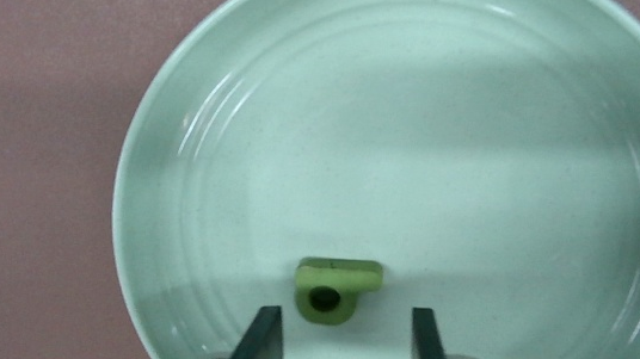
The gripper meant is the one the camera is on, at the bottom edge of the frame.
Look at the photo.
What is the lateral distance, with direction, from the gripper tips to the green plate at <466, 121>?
My estimate is 1.7 inches to the right.
